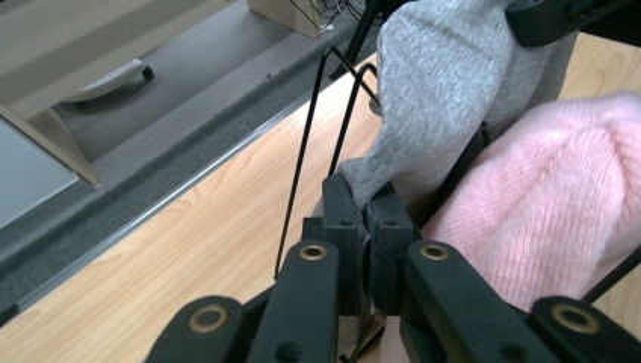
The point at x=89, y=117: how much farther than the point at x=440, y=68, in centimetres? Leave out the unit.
139.1
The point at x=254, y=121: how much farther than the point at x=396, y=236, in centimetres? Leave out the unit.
121.3
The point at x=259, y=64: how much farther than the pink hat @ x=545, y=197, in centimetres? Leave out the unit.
141.8
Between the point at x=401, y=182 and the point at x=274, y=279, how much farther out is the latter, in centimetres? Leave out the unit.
17.5
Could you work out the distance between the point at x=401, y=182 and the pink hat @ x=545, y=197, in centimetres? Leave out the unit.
4.3
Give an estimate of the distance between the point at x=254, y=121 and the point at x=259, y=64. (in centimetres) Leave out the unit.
38.1
